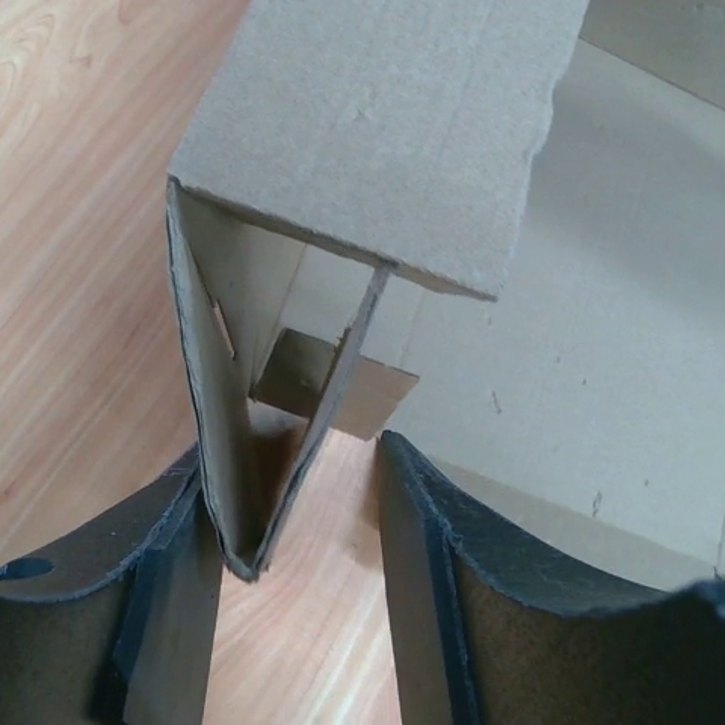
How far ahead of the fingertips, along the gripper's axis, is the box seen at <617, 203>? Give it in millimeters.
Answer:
205 millimeters
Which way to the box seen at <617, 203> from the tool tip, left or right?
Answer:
right
